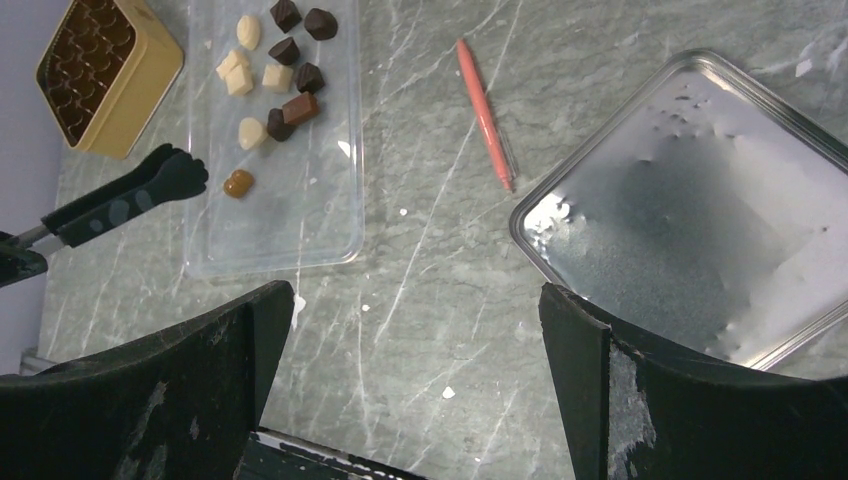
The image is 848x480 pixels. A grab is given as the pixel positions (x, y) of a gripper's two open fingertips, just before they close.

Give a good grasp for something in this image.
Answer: [[227, 98], [258, 53]]

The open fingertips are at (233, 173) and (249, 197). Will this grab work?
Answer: Yes

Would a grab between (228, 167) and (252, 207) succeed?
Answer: Yes

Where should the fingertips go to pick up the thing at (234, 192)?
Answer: [[224, 201], [257, 164]]

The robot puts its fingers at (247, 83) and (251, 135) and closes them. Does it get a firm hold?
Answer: No

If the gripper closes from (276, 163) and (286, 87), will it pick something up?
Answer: No

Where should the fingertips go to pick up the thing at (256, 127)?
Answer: [[259, 108], [305, 142]]

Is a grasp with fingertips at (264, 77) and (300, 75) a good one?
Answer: Yes

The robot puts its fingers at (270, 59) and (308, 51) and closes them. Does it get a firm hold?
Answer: Yes

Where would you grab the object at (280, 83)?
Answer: [[278, 101], [301, 35]]

